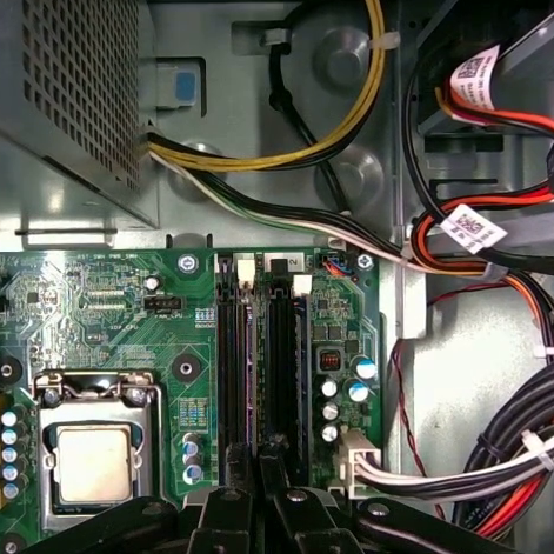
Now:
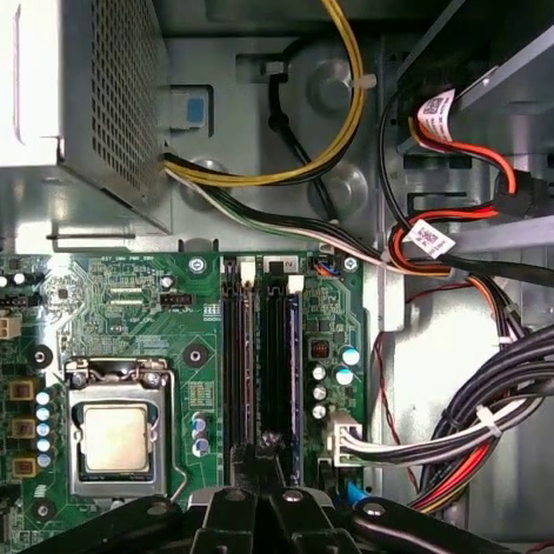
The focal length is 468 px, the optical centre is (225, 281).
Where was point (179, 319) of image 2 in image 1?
[167, 326]
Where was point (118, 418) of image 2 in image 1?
[97, 441]
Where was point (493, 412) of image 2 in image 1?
[543, 439]
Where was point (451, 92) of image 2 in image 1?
[494, 49]
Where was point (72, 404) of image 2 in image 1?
[43, 425]
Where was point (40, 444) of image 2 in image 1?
[6, 471]
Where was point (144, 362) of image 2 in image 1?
[126, 376]
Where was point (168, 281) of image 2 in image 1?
[154, 282]
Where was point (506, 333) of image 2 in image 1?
[553, 343]
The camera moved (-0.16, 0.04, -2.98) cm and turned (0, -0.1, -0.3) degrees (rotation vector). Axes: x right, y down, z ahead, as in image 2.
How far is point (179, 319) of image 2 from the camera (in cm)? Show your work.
Match in image 1: (167, 326)
Lens distortion: small
Corrected for the turn = (167, 326) rotated by (0, 0.1, 0.3) degrees = (168, 326)
Shift in x = 168 − 179 = -11 px
Pixels from centre = 168 − 225 = -57 px
Depth = (focal length × move right − pixels from centre × move ahead) ÷ shift = (468 × (-0.16) − (-57) × (-2.98)) ÷ (-11) = (-74.88 − 169.86) ÷ (-11) = -244.74 ÷ (-11) = 22.2 cm
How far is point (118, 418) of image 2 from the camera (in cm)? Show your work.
Match in image 1: (97, 441)
Lens distortion: small
Corrected for the turn = (97, 441) rotated by (0, 0.1, 0.3) degrees = (97, 440)
Shift in y = 440 − 418 = 22 px
Pixels from centre = 440 − 281 = 159 px
Depth = (focal length × move down − pixels from centre × move ahead) ÷ shift = (468 × 0.04 − 159 × (-2.98)) ÷ 22 = (18.72 − (-473.82)) ÷ 22 = 492.54 ÷ 22 = 22.4 cm
